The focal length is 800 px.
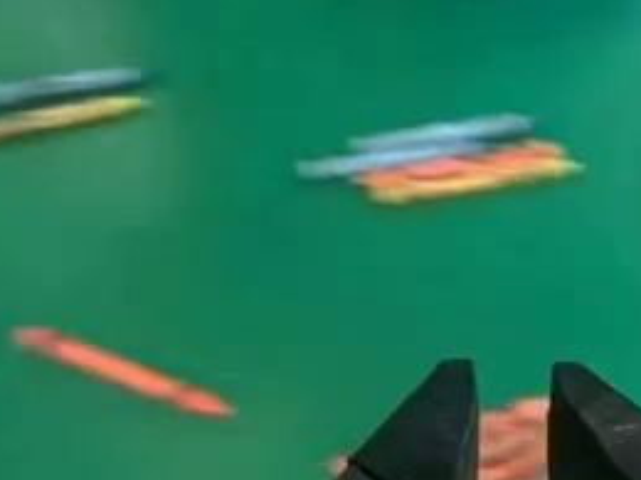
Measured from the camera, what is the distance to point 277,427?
0.329 meters

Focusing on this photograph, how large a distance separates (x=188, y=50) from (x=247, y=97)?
4.4 cm

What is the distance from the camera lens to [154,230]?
1.239ft

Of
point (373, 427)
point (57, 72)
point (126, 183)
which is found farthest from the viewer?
point (57, 72)

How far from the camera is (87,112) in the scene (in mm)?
406

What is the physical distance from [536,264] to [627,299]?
43 millimetres

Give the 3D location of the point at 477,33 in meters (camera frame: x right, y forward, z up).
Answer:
(0.082, 0.411, 0.107)

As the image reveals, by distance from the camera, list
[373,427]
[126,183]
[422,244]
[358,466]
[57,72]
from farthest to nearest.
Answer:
[57,72] > [126,183] > [422,244] > [373,427] > [358,466]

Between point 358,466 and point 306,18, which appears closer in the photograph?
point 358,466

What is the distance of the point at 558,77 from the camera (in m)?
0.393

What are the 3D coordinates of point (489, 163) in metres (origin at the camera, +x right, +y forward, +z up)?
(0.079, 0.368, 0.036)

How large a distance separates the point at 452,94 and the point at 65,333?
20.8cm

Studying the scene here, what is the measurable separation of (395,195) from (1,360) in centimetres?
18.0

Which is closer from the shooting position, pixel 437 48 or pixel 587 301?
pixel 587 301

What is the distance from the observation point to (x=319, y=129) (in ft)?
1.290

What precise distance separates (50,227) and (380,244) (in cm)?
14.9

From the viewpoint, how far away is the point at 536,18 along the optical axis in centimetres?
41.2

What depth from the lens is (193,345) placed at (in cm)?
34.9

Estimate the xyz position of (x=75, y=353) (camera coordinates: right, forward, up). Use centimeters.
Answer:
(-10.0, 35.3, -4.8)

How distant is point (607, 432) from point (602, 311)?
10.71 inches

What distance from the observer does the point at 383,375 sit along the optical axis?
33.3cm

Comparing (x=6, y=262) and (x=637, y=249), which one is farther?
(x=6, y=262)

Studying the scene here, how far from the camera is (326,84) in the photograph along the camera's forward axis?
0.406 meters
